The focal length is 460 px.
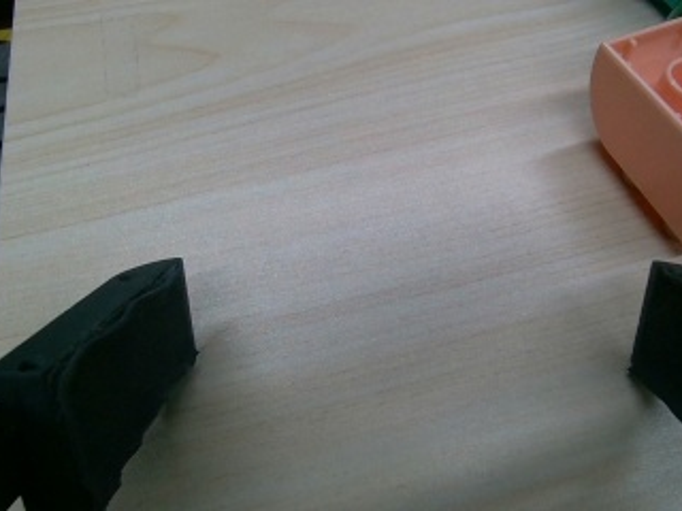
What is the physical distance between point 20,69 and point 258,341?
4.53 inches

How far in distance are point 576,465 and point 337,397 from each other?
48mm

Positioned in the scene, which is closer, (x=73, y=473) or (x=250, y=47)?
(x=73, y=473)

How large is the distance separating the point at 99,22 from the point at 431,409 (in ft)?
0.501

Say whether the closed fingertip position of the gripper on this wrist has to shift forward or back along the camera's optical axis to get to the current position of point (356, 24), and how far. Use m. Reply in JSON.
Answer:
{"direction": "forward", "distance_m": 0.031}

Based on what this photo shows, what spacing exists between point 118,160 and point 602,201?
0.124 metres

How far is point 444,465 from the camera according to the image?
0.285ft

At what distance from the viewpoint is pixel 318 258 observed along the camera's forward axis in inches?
4.26

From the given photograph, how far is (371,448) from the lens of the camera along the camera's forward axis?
89 millimetres

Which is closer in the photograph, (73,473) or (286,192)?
(73,473)

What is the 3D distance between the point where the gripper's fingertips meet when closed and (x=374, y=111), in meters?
0.050

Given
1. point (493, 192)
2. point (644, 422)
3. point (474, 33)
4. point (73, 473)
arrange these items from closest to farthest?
point (73, 473) → point (644, 422) → point (493, 192) → point (474, 33)

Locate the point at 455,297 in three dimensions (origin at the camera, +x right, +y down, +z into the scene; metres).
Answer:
(0.025, 0.009, 0.102)

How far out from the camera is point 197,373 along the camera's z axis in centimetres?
9.8

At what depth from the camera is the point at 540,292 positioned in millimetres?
101

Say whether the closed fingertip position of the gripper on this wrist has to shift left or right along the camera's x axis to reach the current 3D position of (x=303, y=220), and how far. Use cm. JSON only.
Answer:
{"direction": "left", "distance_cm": 2.6}

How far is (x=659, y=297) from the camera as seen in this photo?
0.242 ft

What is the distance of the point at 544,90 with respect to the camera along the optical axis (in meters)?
0.127

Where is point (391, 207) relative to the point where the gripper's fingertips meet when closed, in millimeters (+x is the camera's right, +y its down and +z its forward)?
(-5, -19, 0)

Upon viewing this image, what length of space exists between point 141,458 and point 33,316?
0.042 m

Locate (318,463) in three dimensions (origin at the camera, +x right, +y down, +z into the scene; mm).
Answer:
(-4, 40, 89)

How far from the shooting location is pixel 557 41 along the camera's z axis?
136mm

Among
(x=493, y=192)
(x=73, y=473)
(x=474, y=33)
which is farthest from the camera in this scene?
(x=474, y=33)

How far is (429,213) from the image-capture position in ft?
0.366

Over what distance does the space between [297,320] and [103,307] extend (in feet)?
0.136

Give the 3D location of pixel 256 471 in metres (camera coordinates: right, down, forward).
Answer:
(-0.016, 0.041, 0.089)

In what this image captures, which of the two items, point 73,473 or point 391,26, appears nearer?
point 73,473
